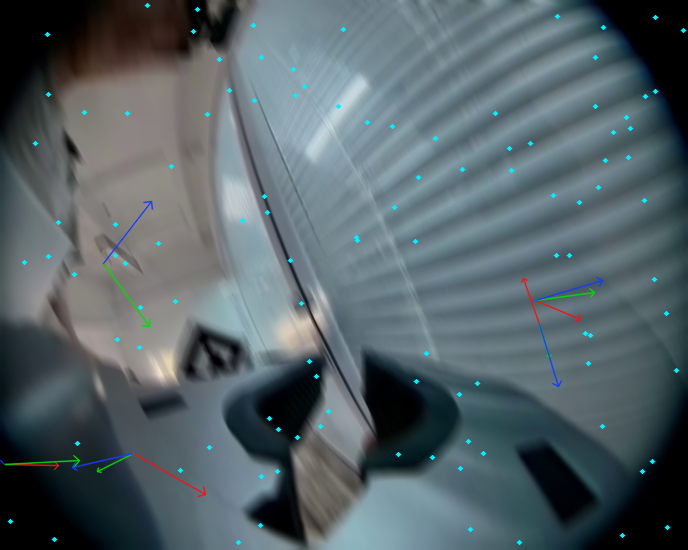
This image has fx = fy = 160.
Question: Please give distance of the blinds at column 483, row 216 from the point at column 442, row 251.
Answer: roughly 3.9cm

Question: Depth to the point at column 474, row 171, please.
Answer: roughly 7.9cm

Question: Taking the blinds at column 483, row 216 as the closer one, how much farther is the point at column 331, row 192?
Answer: roughly 9.2cm

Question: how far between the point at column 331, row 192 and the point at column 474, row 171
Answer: roughly 14.2cm

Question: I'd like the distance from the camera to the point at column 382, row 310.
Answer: roughly 17.6cm

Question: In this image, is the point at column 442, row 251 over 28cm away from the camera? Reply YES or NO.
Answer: NO

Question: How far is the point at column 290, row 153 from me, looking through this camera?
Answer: roughly 20.7cm

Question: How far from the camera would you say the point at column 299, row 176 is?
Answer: roughly 20.9cm

